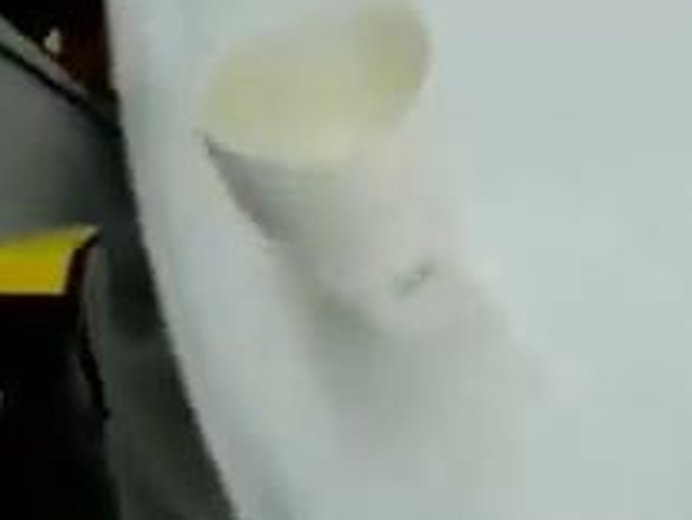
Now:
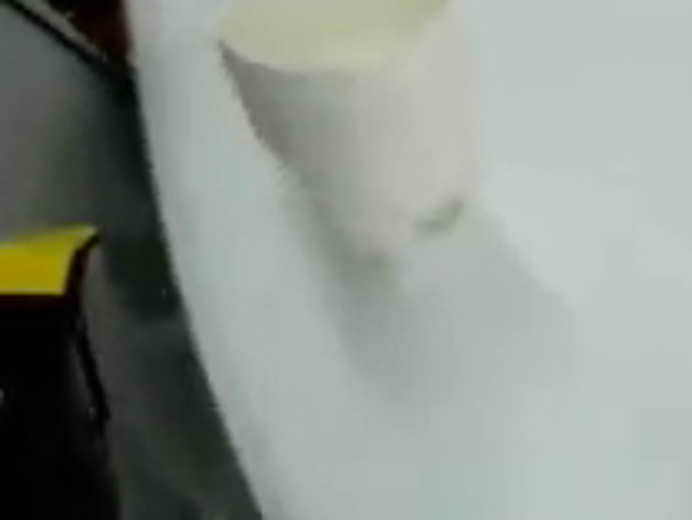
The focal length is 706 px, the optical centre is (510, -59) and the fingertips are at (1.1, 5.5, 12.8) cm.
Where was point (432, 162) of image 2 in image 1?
[409, 231]
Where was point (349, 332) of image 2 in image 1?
[333, 379]
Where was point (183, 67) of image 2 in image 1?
[168, 111]
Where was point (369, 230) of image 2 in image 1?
[348, 288]
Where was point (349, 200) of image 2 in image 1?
[328, 262]
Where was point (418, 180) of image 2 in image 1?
[396, 246]
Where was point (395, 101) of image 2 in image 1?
[371, 184]
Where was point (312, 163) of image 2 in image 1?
[291, 231]
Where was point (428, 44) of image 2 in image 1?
[403, 132]
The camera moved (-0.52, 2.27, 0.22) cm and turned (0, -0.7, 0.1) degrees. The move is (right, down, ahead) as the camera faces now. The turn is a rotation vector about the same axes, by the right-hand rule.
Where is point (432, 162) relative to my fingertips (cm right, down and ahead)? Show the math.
Same point in image 1: (409, 231)
Lens distortion: too large to triangulate
Depth by eye ≈ 18.5 cm
Right of the camera ≈ -2.1 cm
Down from the camera ≈ 6.0 cm
Offset = (right, down, depth) - fingertips = (-2.1, 6.0, 18.5) - (1.1, 5.5, 12.8) = (-3.2, 0.5, 5.7) cm
If I closed now, would that point be between the fingertips? no
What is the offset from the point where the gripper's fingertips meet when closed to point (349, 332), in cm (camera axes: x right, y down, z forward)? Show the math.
Same point in image 1: (333, 379)
Lens distortion: too large to triangulate
Depth by eye ≈ 20.6 cm
Right of the camera ≈ -5.4 cm
Down from the camera ≈ 13.1 cm
Offset = (right, down, depth) - fingertips = (-5.4, 13.1, 20.6) - (1.1, 5.5, 12.8) = (-6.5, 7.6, 7.8) cm
If I closed now, would that point be between the fingertips? no
